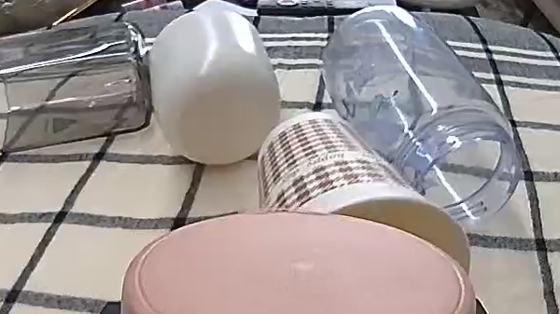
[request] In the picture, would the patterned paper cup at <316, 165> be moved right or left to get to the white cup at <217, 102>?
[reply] left
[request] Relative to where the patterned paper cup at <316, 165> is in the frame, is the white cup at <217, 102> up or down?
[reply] up
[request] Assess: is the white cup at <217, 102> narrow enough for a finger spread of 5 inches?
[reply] yes
